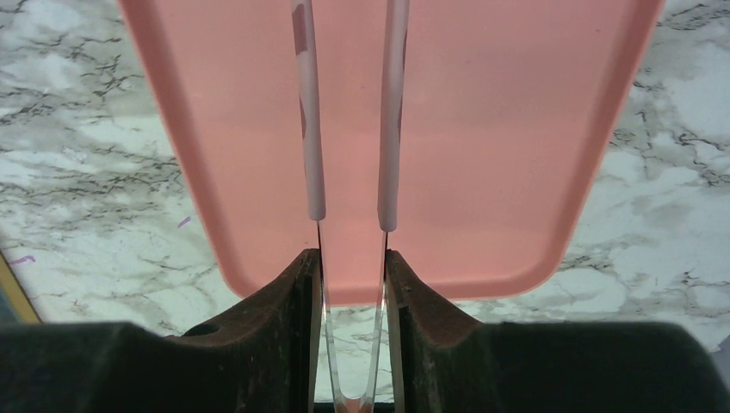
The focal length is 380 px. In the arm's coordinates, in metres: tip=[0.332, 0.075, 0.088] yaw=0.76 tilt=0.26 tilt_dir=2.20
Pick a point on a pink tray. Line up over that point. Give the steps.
Pink tray: pixel (521, 64)
Going straight down, the gripper lands at: (353, 169)
Offset right in the picture ≈ 0.081 m
Offset up in the picture ≈ 0.054 m
Picture right, in the arm's axes = (cos(yaw), sin(yaw)) = (cos(0.76), sin(0.76)) = (0.725, 0.689)
Picture up, in the arm's axes = (-sin(yaw), cos(yaw)) = (-0.689, 0.725)
Move = offset right × picture right + offset up × picture up = 0.081 × (0.725, 0.689) + 0.054 × (-0.689, 0.725) = (0.022, 0.095) m
New position = tip + move = (0.332, 0.075) + (0.022, 0.095) = (0.354, 0.170) m
Length of the move = √(0.022² + 0.095²) = 0.098 m
Lined up before the move (within 0.02 m)? 0.098 ≥ 0.02, so no
